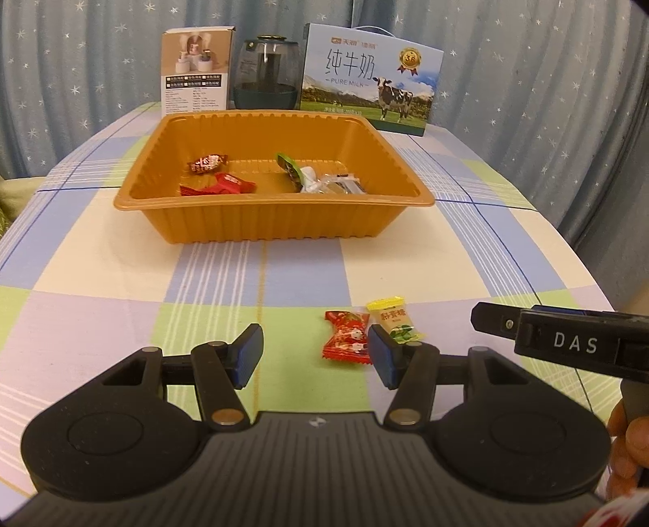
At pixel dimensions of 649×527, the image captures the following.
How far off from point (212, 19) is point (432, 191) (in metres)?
0.663

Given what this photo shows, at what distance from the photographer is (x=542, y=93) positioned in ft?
2.368

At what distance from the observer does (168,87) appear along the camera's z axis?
18.30 inches

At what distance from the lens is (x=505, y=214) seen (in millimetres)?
399

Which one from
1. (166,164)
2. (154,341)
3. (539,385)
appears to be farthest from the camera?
(166,164)

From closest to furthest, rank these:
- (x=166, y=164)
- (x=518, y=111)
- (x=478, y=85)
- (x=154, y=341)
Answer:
(x=154, y=341)
(x=166, y=164)
(x=478, y=85)
(x=518, y=111)

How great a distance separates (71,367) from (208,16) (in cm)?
78.2

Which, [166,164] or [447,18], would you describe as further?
[447,18]

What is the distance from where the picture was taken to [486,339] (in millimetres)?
226

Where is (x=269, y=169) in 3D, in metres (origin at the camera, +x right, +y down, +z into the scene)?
(-0.061, -0.113, 0.380)

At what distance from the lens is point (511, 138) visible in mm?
873

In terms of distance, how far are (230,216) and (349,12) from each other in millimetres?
620

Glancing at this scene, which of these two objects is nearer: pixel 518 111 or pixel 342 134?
pixel 342 134

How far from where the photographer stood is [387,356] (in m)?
0.102

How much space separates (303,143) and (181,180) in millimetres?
169

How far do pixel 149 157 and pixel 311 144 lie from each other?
0.220 metres

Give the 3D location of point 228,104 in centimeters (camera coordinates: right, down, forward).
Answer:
(-17.7, -30.6, 53.5)

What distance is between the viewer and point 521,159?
93.0 centimetres

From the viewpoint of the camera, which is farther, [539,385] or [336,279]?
[336,279]

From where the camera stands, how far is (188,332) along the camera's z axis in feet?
0.654

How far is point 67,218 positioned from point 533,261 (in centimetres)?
58.3

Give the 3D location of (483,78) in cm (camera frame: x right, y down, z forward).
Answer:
(49.4, -52.7, 68.1)

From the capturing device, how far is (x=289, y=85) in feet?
1.687
